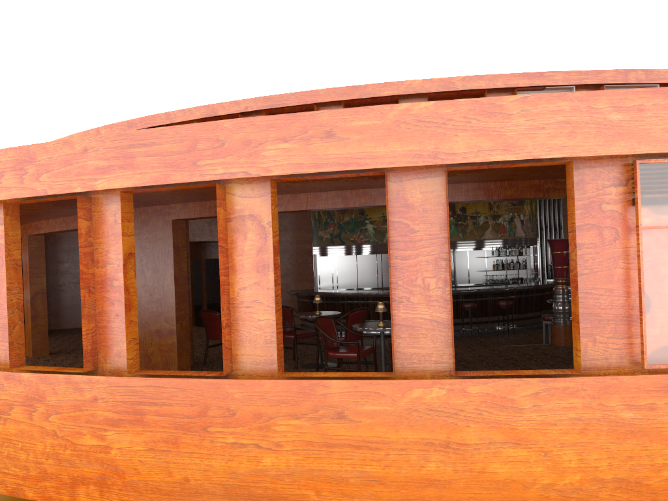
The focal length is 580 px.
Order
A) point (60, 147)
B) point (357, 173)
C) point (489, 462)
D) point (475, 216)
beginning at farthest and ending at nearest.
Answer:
point (475, 216), point (60, 147), point (357, 173), point (489, 462)

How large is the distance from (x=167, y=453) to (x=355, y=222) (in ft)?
39.8

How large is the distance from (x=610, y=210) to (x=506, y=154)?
0.87 metres

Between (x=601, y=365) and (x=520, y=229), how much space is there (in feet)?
41.2

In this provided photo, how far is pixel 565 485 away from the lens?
3.85 meters

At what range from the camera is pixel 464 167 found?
4.04 m

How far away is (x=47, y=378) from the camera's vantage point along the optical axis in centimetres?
476

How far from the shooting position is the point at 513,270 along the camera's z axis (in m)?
16.3

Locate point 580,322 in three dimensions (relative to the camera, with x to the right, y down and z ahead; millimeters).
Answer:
(1732, 449, 4057)

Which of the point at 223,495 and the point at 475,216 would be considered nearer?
the point at 223,495

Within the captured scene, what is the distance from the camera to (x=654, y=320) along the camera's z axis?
3.94m

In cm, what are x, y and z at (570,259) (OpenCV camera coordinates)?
(165, 1, 404)

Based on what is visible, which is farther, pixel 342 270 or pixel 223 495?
pixel 342 270

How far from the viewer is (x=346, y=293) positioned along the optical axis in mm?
13699

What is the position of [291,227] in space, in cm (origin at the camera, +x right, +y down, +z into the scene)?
(-115, -84, 1585)

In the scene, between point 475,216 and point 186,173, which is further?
point 475,216

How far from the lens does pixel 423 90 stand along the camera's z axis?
6686 millimetres

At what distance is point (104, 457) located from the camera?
4.56 metres

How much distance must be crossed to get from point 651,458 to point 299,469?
93.3 inches

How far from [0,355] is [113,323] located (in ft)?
4.52

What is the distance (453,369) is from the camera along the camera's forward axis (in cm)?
414

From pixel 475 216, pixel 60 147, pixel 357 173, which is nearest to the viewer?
pixel 357 173

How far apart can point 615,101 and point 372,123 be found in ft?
5.30
